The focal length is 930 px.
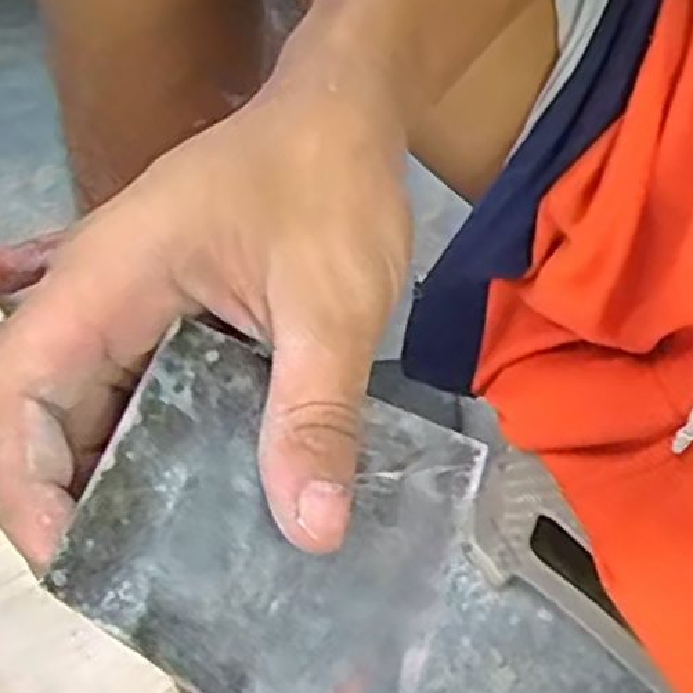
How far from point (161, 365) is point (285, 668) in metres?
0.079

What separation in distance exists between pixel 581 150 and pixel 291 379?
0.207 m

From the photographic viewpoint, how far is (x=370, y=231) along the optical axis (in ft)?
0.771

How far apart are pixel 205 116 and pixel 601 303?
224mm

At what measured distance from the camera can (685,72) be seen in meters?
0.356

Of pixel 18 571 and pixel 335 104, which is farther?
pixel 18 571

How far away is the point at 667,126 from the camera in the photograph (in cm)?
36.4

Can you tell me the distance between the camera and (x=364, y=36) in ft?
0.868

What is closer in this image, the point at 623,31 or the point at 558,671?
the point at 623,31

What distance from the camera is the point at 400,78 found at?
27.0cm

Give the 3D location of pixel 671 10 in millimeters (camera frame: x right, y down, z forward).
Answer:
(124, -127, 362)

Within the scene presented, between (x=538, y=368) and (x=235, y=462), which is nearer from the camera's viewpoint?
(x=235, y=462)

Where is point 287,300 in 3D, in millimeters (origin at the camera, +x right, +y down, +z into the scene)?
(-14, -11, 229)

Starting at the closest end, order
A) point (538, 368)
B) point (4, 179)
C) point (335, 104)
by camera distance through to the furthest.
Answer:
point (335, 104), point (538, 368), point (4, 179)

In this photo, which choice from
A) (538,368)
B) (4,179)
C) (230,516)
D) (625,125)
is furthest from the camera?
(4,179)

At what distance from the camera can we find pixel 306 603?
22.9 centimetres

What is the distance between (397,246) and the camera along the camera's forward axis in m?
0.238

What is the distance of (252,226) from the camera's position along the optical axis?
0.227m

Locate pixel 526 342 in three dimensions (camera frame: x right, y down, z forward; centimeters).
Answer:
(9.2, -0.2, 47.5)

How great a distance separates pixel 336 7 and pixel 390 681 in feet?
0.606

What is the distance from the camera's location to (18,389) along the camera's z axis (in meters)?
0.208

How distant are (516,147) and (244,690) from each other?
269mm

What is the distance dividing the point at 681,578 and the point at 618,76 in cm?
21.6
